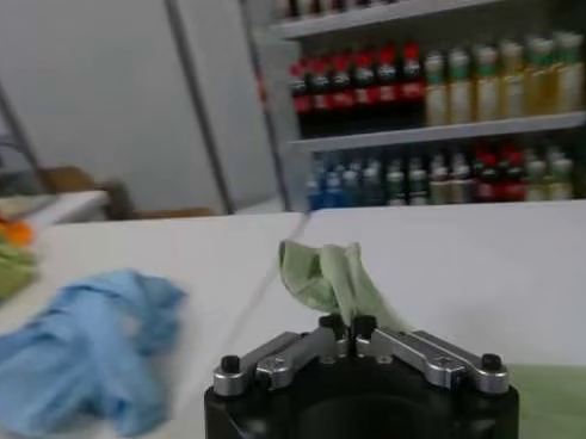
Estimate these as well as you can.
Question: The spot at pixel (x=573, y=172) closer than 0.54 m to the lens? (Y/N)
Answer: N

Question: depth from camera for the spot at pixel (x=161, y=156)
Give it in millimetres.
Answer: 2293 mm

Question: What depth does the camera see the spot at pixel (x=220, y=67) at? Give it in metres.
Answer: 1.953 m

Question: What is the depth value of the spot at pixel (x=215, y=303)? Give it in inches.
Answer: 19.1 in

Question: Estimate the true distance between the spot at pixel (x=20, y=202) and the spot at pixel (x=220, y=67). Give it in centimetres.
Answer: 118.1 cm

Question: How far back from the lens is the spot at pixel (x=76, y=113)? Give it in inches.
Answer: 90.9 in

